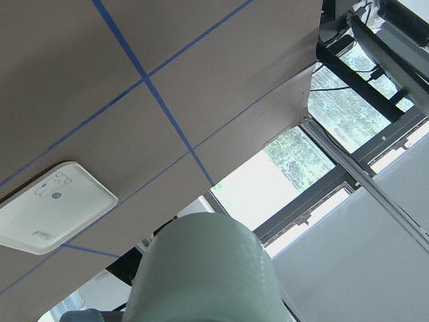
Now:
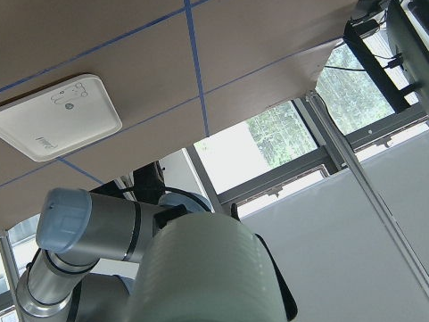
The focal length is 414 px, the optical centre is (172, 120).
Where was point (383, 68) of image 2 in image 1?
[367, 81]
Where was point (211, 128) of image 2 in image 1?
[214, 177]
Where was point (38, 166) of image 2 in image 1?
[44, 257]
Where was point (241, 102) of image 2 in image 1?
[235, 145]
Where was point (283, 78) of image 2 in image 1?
[270, 113]
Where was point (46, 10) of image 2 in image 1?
[2, 117]
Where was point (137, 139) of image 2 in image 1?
[140, 207]
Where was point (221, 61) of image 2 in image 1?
[199, 114]
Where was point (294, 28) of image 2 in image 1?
[263, 67]
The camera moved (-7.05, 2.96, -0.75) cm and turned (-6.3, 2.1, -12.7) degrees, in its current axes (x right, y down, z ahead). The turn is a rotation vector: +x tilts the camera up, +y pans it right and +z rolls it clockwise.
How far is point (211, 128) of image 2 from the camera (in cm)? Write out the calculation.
In image 1: (214, 177)
Lens distortion: small
Corrected for the turn = (214, 177) rotated by (6.3, -2.1, 12.7) degrees = (190, 137)
Parallax in x = 190 − 211 = -21 px
Pixels from centre = 190 − 172 = 18 px
Depth = (focal length × move right − pixels from centre × move ahead) ÷ parallax = (414 × (-7.05) − 18 × (-0.75)) ÷ (-21) = (-2918.7 − (-13.5)) ÷ (-21) = -2905.2 ÷ (-21) = 138.3 cm
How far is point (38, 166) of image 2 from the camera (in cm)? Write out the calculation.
In image 1: (44, 257)
Lens distortion: small
Corrected for the turn = (44, 257) rotated by (6.3, -2.1, 12.7) degrees = (9, 178)
Parallax in x = 9 − 38 = -29 px
Pixels from centre = 9 − 172 = -163 px
Depth = (focal length × move right − pixels from centre × move ahead) ÷ parallax = (414 × (-7.05) − (-163) × (-0.75)) ÷ (-29) = (-2918.7 − 122.25) ÷ (-29) = -3040.95 ÷ (-29) = 104.9 cm
